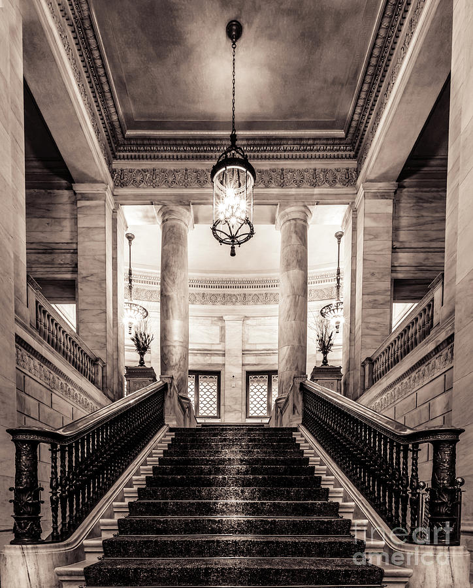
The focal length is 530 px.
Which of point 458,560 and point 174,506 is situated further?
point 174,506

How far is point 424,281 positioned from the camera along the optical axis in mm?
9867

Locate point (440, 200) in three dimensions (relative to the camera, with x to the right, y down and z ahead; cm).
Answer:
(376, -173, 987)

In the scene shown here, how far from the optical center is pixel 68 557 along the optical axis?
3525 mm

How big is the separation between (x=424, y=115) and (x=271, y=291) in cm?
903

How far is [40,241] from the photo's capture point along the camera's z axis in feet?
32.2

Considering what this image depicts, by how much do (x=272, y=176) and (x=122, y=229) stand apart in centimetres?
318

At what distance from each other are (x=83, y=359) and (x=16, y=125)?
12.6 ft

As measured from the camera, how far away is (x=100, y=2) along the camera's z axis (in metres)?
7.15

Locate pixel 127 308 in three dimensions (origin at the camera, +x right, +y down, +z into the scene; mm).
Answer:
(-2707, 364, 13227)

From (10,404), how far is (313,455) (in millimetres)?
3353

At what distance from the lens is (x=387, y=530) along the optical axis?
382cm

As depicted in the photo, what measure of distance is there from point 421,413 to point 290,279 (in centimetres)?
450

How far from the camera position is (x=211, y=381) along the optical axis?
53.4 ft

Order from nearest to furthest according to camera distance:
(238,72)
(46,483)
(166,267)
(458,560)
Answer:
(458,560) → (46,483) → (238,72) → (166,267)

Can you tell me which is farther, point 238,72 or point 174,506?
point 238,72

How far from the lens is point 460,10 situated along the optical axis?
502 cm

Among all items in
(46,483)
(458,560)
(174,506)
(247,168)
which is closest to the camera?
(458,560)

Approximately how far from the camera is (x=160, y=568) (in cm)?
346

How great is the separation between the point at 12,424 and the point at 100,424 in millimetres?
746

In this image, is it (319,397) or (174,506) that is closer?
(174,506)

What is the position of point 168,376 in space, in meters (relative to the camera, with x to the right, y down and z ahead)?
(-1.11, 1.35, 8.74)

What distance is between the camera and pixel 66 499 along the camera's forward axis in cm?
373
